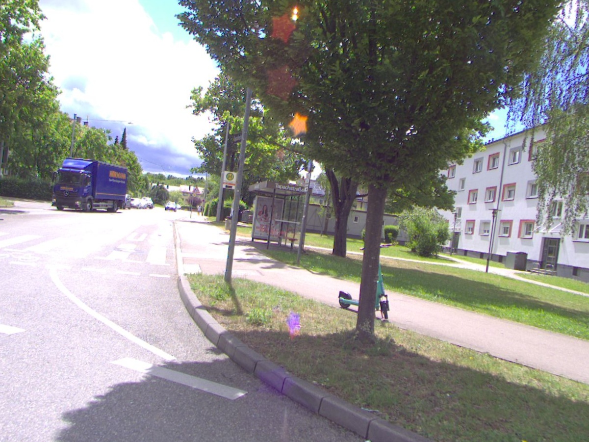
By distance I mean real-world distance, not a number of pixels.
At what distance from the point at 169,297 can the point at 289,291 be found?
7.51 ft

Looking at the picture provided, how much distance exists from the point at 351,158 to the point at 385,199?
0.72m

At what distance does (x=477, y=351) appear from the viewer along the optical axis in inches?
263

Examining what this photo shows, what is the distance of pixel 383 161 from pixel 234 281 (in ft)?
15.8

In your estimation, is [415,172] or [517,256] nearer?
[415,172]

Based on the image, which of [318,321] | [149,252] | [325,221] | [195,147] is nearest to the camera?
[318,321]

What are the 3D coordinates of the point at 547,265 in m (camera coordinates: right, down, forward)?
(16.80, 2.85, 32.83)

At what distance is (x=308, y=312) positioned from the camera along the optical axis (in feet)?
25.6

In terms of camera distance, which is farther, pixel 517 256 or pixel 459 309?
pixel 517 256

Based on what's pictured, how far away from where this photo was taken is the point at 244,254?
15816mm

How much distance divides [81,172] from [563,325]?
34671mm

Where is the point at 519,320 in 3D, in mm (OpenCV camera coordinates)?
(4347, 1857, 9472)

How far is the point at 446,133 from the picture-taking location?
5142 mm

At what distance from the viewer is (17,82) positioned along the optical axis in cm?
2893

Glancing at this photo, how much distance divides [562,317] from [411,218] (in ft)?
85.2

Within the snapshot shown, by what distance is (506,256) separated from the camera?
125 feet

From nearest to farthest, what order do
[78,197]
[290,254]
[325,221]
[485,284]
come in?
[290,254]
[485,284]
[78,197]
[325,221]

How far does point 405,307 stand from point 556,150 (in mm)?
8379

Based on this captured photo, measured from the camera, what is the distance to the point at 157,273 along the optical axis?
10.9 meters

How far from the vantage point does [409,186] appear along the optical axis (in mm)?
6002

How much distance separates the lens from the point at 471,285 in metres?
17.9

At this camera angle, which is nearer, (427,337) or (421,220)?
(427,337)

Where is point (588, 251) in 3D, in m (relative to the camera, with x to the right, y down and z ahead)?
(16.95, 1.72, 28.53)
